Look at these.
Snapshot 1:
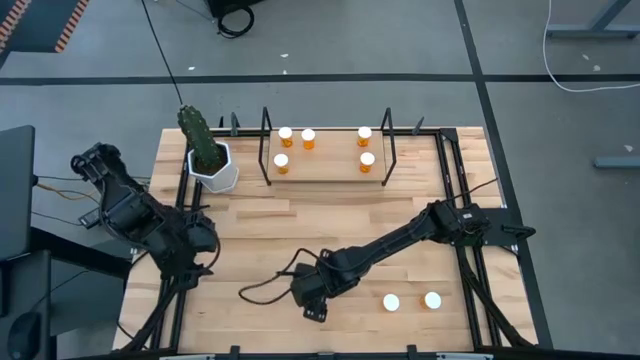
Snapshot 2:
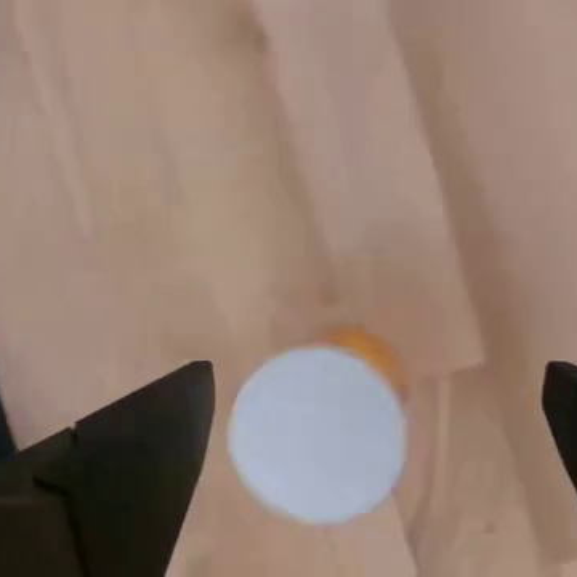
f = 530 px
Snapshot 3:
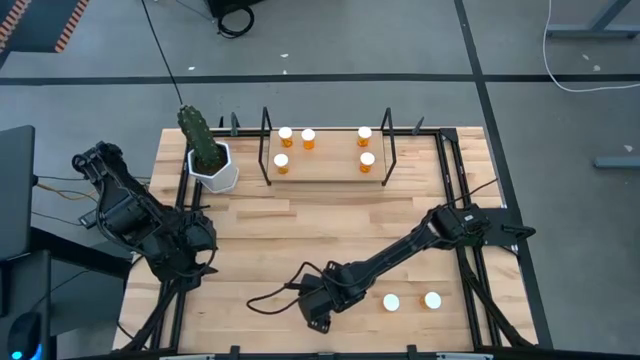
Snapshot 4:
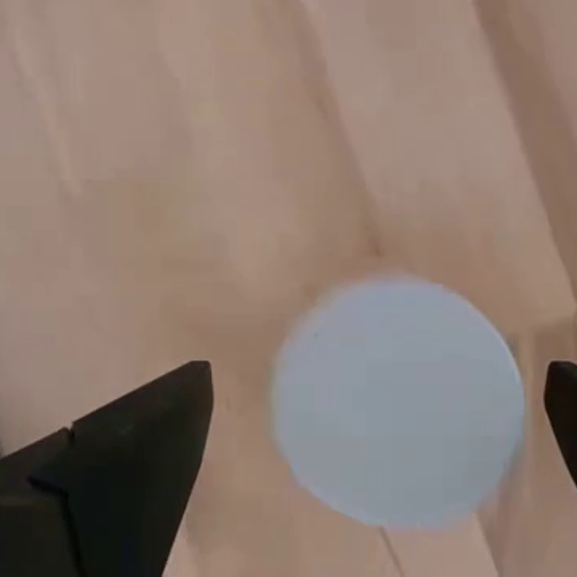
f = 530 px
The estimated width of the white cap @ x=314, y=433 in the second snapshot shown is 4.4 centimetres.
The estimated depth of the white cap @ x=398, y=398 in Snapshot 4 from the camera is 8.9 centimetres.
